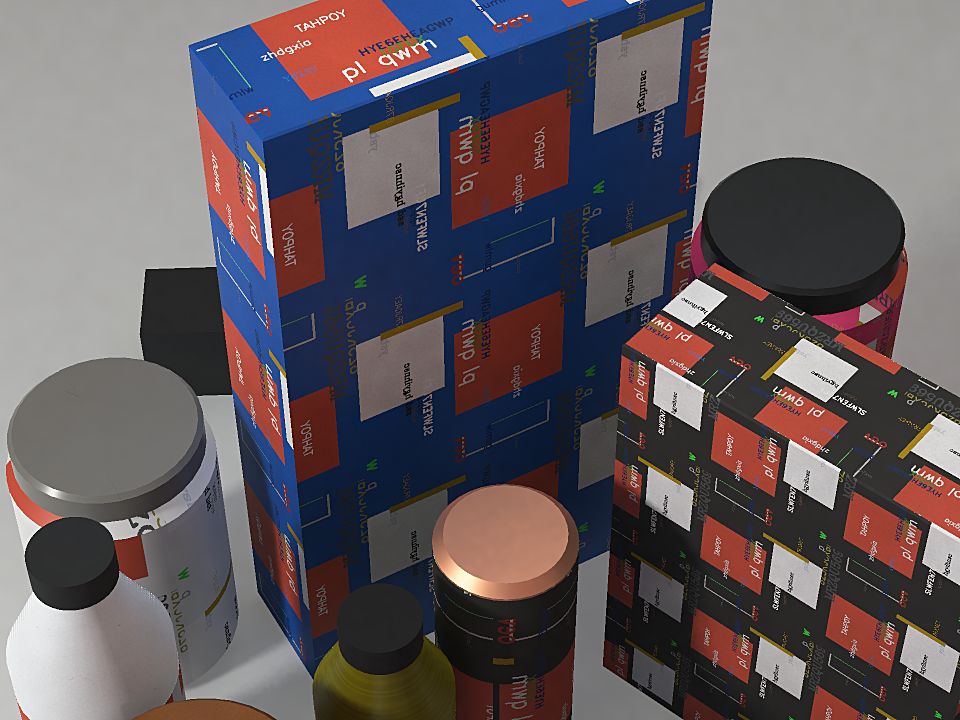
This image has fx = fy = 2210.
the depth at the cube at (x=186, y=327) (cm)? Format: JSON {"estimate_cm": 99.3}
What distance separates the box at (x=437, y=265) from the camera (cm)? Format: JSON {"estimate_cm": 77.7}
What's the range from the camera to the bottle at (x=89, y=632) (cm)? Format: JSON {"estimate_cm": 74.9}
camera-to-pixel (x=48, y=229) minus camera-to-pixel (x=442, y=4) (cm)? Format: JSON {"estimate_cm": 35.7}
Distance from camera: which is greater, pixel (x=733, y=490) or pixel (x=713, y=68)? Format: JSON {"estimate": "pixel (x=713, y=68)"}
Give the depth of the jar at (x=135, y=484) relative to the camera. Use cm. Format: JSON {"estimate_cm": 81.8}
